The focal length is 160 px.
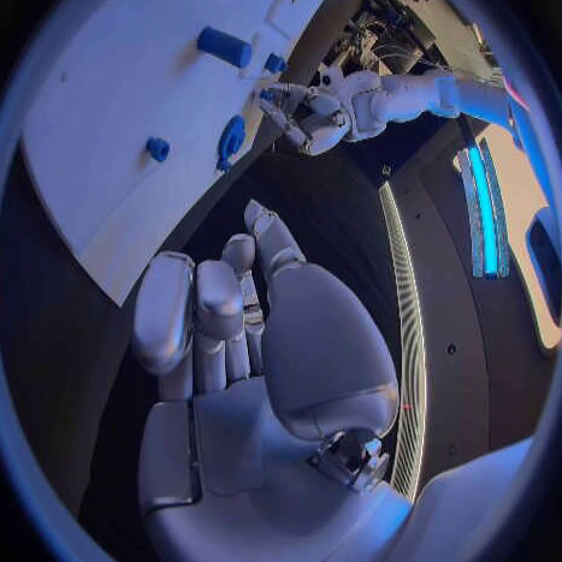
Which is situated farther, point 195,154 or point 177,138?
point 195,154

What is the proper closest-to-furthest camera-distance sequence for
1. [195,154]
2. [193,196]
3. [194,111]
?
[194,111]
[195,154]
[193,196]

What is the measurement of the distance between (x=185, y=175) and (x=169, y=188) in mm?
31

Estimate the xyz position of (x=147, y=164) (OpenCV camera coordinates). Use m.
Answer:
(-0.108, -0.076, 0.091)

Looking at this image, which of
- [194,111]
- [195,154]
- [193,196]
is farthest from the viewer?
[193,196]

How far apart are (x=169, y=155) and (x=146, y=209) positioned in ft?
0.159

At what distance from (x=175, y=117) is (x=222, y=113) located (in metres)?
0.087

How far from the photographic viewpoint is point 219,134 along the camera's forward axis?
18.1cm

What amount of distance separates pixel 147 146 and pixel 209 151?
0.416 ft

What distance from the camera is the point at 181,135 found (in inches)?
4.38

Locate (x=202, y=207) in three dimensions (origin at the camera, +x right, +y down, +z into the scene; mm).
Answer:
(-165, -125, 307)

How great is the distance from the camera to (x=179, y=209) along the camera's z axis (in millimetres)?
199

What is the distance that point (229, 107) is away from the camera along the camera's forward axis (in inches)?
6.19

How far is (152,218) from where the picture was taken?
0.140 metres

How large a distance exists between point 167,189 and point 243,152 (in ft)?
0.819

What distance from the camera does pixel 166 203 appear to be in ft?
0.511

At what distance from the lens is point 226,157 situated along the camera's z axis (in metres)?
0.229

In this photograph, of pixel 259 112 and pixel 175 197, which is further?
pixel 259 112

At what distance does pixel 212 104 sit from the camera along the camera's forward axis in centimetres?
12.3

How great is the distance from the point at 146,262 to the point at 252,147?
35.7cm

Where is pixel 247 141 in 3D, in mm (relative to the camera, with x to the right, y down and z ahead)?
(-73, -248, 304)

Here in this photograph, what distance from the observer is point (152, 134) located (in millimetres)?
78

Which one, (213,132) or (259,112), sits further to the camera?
(259,112)
